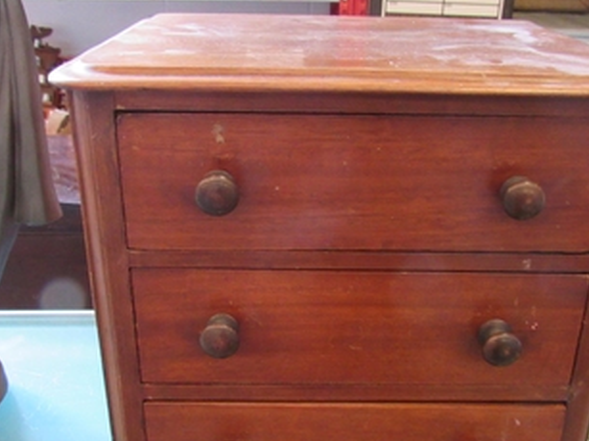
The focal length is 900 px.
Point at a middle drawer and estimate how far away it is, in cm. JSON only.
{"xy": [355, 326], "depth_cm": 53.4}
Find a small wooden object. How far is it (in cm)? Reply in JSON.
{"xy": [357, 263], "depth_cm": 51.8}
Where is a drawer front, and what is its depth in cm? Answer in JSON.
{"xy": [363, 183], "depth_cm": 49.9}
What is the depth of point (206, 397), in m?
0.553
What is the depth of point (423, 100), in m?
0.481
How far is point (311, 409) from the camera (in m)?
0.555
